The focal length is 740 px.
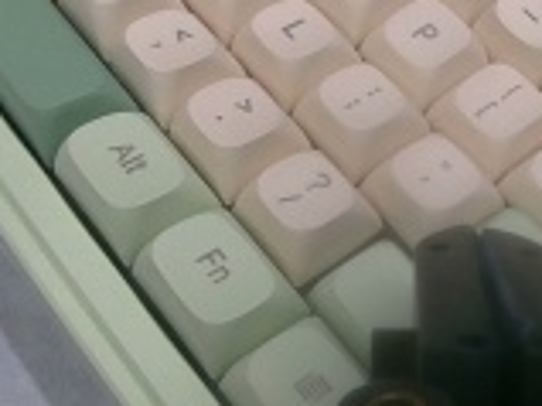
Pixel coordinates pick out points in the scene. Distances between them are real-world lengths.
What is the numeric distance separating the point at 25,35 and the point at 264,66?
4.0 centimetres

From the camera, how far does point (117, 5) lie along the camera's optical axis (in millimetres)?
139

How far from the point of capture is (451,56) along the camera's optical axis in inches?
5.14

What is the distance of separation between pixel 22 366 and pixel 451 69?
90 millimetres

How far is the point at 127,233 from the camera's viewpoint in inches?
4.63

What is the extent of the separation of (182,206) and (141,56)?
2.9 centimetres

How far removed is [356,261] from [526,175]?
1.30 inches

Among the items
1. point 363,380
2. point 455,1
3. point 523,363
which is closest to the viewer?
point 523,363

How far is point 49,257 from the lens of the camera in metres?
0.12

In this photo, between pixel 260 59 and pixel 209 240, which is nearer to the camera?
pixel 209 240

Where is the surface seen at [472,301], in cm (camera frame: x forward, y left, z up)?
(8.0, -2.3, -1.1)

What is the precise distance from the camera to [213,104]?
126 mm

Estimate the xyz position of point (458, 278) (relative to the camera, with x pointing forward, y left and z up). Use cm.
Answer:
(8.5, -2.2, -0.9)

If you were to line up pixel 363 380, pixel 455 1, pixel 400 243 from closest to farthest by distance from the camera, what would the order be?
pixel 363 380, pixel 400 243, pixel 455 1

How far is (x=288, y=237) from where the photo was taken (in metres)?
0.11

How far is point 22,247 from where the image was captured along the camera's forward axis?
124 millimetres

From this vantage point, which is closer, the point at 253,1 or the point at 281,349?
the point at 281,349

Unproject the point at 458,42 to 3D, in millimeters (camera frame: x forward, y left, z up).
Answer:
(132, -34, 29)

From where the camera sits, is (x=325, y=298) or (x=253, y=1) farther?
(x=253, y=1)

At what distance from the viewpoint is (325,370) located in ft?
0.33

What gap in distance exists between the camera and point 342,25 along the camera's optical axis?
14.0 centimetres

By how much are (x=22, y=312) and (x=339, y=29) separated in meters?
0.08

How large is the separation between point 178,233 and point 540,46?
0.07m
